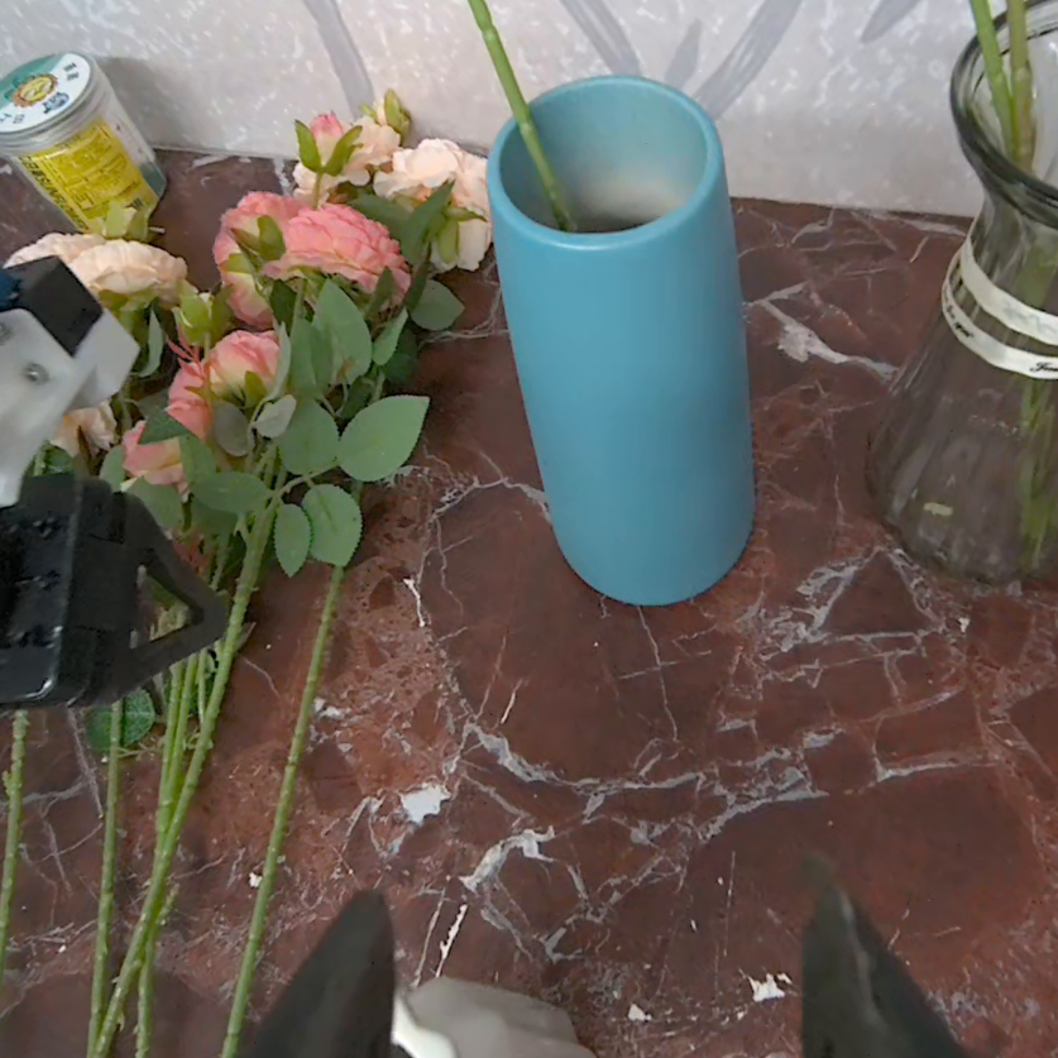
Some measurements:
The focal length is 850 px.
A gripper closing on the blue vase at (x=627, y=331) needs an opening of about three inches.
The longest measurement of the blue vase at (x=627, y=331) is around eight inches.
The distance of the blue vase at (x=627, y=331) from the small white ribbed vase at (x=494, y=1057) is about seven inches.
